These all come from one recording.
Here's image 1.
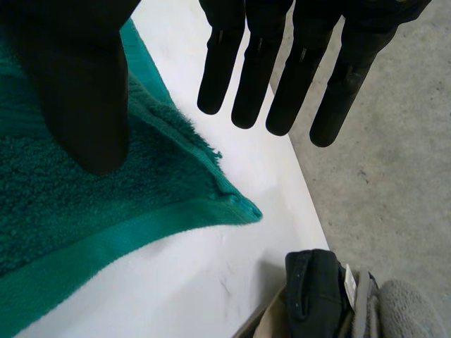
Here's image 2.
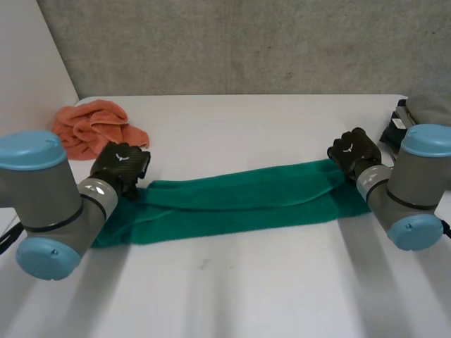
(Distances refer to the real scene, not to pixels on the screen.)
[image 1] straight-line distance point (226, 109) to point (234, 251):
195mm
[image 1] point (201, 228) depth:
223mm
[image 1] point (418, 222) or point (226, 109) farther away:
Point (418, 222)
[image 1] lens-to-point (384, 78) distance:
507mm
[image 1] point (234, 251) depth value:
253mm
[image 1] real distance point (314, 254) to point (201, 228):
98mm
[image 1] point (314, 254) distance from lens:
233mm
